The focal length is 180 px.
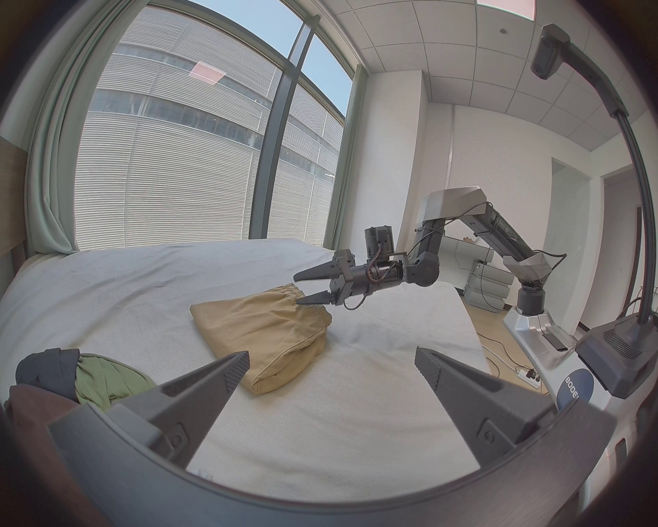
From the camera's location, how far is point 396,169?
1861mm

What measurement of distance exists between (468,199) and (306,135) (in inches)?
74.43

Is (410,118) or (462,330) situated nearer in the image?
(462,330)

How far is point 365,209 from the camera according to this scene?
209.2 cm

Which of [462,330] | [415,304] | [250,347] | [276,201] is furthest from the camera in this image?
[276,201]

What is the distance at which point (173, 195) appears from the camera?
2.813 feet

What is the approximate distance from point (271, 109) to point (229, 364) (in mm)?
1873

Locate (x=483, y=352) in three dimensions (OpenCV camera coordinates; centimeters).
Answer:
(44.0, 25.1, 37.1)

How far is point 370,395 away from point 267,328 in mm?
208

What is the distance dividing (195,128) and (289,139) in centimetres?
87.4

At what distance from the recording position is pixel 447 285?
1008 mm

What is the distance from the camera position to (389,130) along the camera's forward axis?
1799 mm

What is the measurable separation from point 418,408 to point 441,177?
2.893 m

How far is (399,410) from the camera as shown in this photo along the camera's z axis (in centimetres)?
21.5

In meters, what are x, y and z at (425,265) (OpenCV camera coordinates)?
(0.180, 0.003, 0.305)

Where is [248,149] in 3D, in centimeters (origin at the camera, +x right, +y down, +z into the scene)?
(-65.7, -93.3, 122.0)

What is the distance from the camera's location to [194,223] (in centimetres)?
103.7

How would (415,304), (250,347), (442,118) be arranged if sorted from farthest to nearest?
1. (442,118)
2. (415,304)
3. (250,347)

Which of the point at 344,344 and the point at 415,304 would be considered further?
the point at 415,304

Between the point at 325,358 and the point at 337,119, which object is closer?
the point at 325,358

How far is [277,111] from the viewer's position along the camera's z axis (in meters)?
1.199

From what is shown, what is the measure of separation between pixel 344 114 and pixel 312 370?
110.20 inches

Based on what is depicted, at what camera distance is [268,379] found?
212 mm
